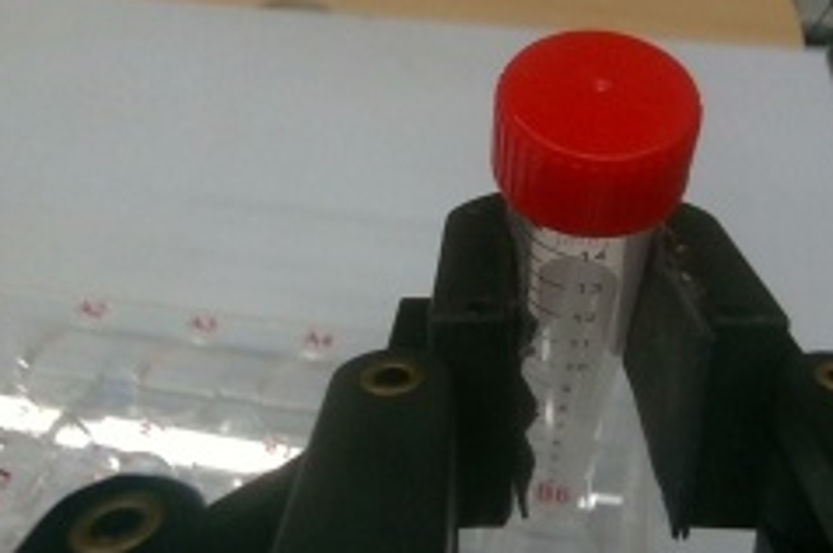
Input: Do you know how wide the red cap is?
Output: The red cap: about 19 millimeters.
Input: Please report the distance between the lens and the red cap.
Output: Its depth is about 73 millimeters.
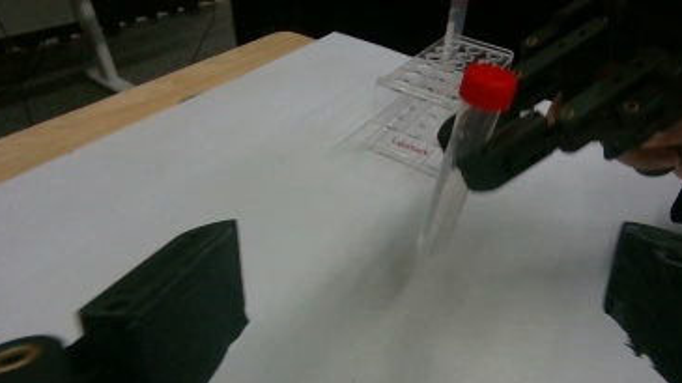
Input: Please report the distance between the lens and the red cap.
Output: Its depth is about 152 millimeters.
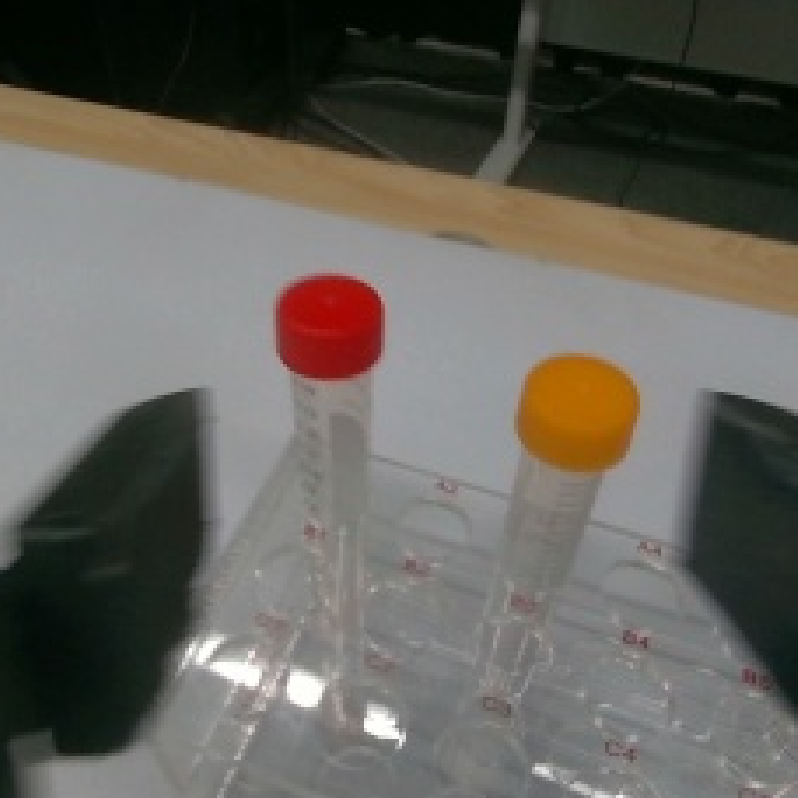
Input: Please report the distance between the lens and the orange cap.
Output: Its depth is about 132 millimeters.
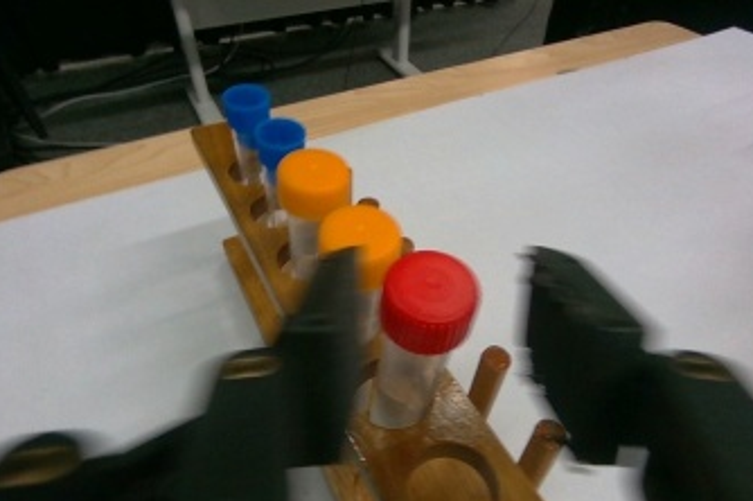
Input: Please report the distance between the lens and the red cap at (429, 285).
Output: Its depth is about 105 millimeters.
